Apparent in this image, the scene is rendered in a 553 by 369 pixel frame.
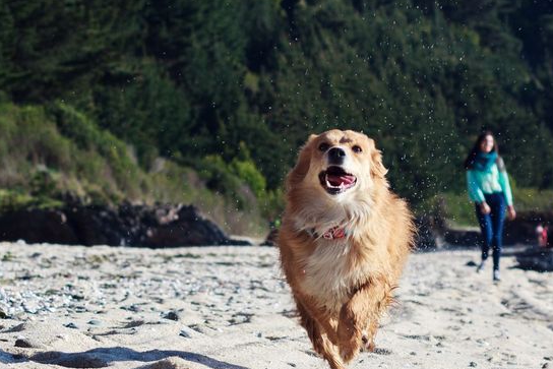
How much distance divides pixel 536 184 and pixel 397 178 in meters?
15.6

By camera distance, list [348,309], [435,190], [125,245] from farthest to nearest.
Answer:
1. [435,190]
2. [125,245]
3. [348,309]

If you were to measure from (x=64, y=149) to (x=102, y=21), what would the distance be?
23.7ft

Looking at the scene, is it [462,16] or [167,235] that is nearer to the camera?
[167,235]

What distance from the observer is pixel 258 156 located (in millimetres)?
43932

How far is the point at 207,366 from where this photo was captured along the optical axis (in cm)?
506

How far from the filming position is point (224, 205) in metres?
38.1

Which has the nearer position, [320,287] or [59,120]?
[320,287]

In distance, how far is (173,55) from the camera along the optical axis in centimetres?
4578

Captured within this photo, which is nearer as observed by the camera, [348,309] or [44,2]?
[348,309]

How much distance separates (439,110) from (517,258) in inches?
1501

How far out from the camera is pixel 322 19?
60441 mm

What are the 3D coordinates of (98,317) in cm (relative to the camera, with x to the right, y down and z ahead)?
(-106, 79, 698)

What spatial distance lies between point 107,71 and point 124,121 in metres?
2.00

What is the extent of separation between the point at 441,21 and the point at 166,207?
47.2 m

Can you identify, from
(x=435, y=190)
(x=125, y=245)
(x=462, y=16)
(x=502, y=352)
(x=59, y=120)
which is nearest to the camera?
(x=502, y=352)

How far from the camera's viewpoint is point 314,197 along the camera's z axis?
6020mm

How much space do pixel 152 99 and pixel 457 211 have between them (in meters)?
13.7

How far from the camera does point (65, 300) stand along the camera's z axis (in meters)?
8.06

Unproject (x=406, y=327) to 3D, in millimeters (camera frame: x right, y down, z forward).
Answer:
(887, 981, 7988)

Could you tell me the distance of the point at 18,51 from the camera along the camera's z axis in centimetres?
3567

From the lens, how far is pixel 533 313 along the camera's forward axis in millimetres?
10020

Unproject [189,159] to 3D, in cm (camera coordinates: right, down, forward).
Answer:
(-301, -88, 4074)
